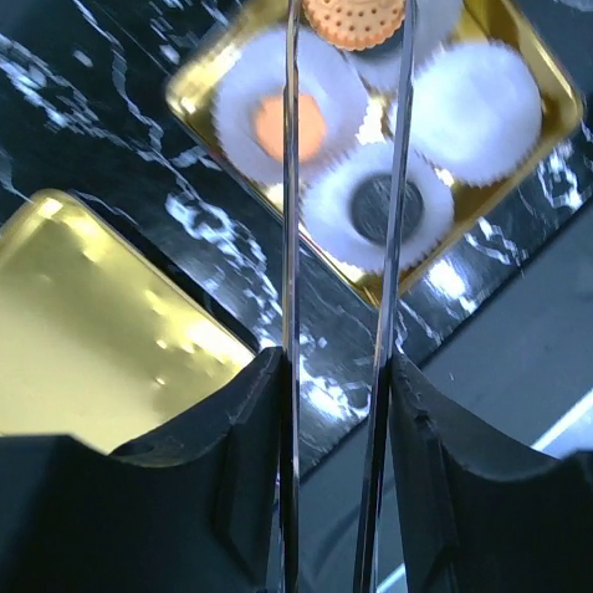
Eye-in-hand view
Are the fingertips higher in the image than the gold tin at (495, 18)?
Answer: No
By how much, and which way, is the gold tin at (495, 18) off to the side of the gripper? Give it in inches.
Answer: 3.6 in right
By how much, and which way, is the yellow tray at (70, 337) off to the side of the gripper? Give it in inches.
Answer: 7.1 in left
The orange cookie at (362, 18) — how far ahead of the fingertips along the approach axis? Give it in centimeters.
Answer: About 14.6 cm
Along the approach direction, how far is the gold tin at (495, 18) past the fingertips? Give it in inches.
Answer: About 9.1 in
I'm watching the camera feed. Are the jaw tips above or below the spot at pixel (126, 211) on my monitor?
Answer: Below
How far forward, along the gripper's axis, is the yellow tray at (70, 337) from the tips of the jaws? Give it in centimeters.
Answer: About 10.5 cm
